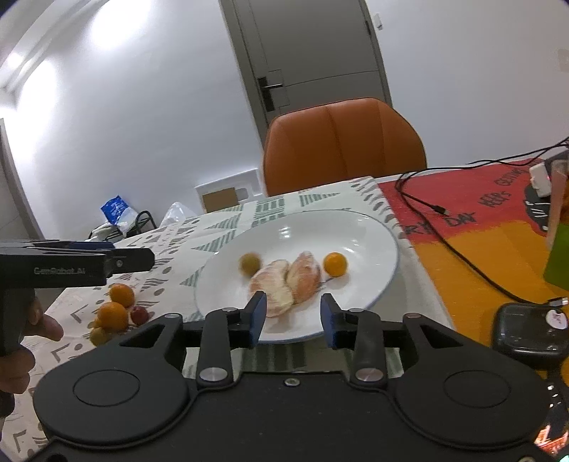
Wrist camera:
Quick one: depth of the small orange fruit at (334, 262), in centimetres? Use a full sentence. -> The depth of the small orange fruit at (334, 262) is 26 cm.
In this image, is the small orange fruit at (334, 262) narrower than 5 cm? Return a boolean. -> true
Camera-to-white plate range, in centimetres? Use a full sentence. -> Along the camera's viewing axis, the white plate is 27 cm out.
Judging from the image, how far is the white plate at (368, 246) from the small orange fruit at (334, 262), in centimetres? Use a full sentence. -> The segment joining the white plate at (368, 246) and the small orange fruit at (334, 262) has a length of 4 cm.
